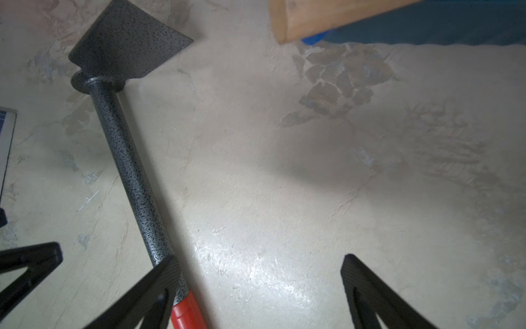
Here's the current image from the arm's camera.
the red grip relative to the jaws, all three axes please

Left by 73 mm, then down by 121 mm, then forward by 37 mm.

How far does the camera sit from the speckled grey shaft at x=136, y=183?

193 mm.

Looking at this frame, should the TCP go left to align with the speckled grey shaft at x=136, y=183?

Yes.

